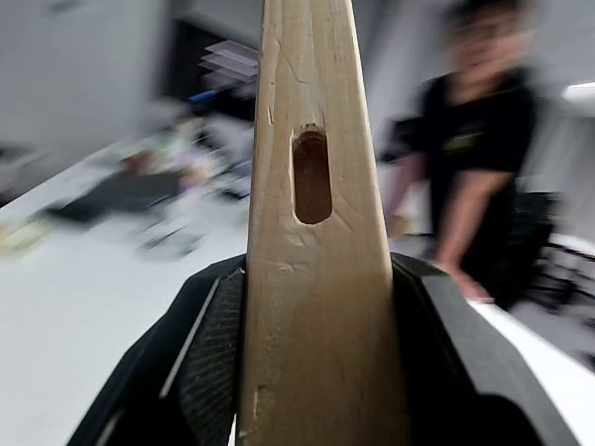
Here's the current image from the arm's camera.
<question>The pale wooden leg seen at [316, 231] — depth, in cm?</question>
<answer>8.2 centimeters</answer>
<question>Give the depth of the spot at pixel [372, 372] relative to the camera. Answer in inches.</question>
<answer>2.7 inches</answer>
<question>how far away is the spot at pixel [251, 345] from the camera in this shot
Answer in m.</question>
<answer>0.072 meters</answer>
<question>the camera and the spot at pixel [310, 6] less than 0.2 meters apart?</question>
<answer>Yes</answer>
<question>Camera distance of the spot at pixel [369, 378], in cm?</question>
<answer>6.7 centimeters</answer>
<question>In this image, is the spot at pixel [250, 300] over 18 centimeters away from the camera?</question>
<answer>No</answer>
